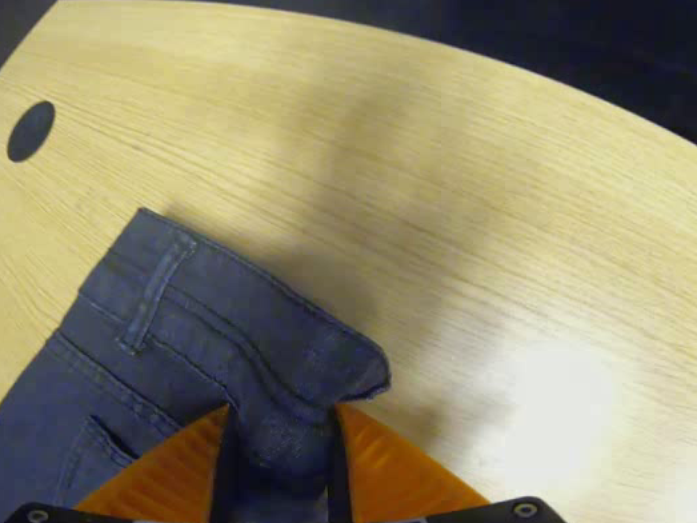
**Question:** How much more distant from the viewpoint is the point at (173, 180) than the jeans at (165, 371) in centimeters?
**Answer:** Relative to the camera, the point at (173, 180) is deeper than the jeans at (165, 371) by 3.8cm.

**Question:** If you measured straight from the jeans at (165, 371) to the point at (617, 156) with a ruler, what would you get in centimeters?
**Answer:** The jeans at (165, 371) and the point at (617, 156) are 21.9cm apart.

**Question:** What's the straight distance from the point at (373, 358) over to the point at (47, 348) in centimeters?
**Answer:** The distance of the point at (373, 358) from the point at (47, 348) is about 15.6cm.

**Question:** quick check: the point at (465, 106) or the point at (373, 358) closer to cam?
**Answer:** Looking at the point at (465, 106) and the point at (373, 358), what sits nearer the lens is the point at (373, 358).

